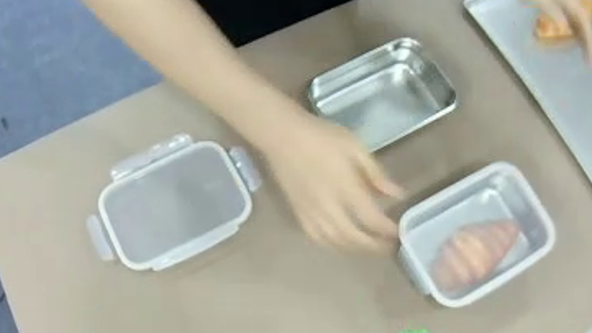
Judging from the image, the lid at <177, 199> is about 232mm long.
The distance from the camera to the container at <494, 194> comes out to 751mm.
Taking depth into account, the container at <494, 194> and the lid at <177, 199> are 428mm apart.
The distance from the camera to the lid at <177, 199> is 781mm.
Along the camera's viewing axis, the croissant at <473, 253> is 690mm out.
